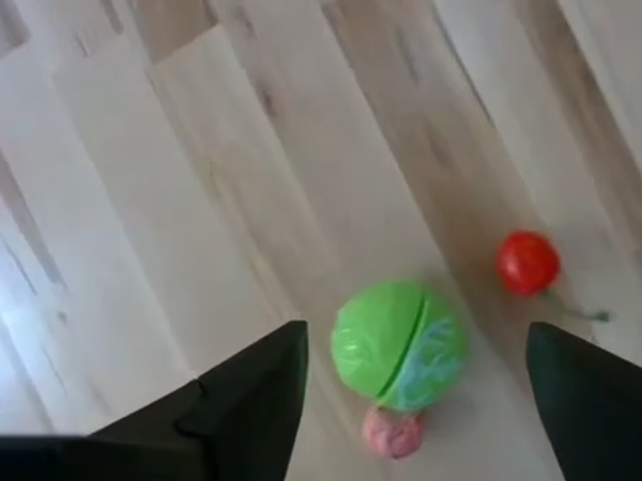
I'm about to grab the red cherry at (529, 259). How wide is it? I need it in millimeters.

22 millimeters.

